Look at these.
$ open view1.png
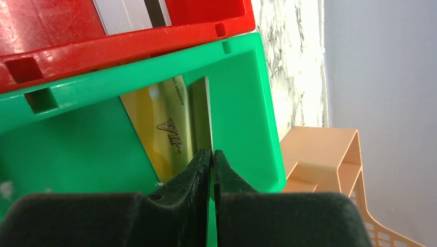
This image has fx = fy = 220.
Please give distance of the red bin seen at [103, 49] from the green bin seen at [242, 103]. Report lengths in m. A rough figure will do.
~0.10 m
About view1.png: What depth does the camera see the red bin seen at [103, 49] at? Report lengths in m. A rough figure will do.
~0.08 m
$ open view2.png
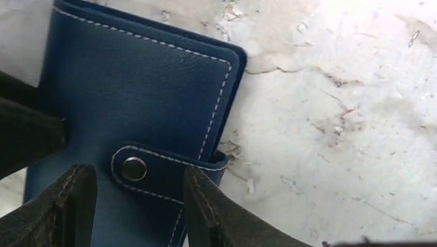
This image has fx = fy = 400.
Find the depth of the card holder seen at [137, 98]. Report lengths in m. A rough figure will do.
~0.14 m
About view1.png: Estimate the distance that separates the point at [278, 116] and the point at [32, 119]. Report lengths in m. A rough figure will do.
~0.29 m
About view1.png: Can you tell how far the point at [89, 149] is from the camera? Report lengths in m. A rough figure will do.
~0.15 m
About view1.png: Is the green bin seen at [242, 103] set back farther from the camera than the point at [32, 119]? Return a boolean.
true
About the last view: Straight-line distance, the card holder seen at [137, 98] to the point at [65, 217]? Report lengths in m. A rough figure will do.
~0.06 m
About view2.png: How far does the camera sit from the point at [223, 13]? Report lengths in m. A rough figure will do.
~0.15 m
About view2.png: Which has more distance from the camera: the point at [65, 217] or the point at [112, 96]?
the point at [112, 96]
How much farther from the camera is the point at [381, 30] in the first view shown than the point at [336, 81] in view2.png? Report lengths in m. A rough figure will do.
0.21 m
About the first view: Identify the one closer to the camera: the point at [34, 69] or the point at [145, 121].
the point at [34, 69]
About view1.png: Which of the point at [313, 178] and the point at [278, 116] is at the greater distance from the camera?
the point at [278, 116]
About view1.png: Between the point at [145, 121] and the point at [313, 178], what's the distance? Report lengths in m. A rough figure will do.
~0.21 m
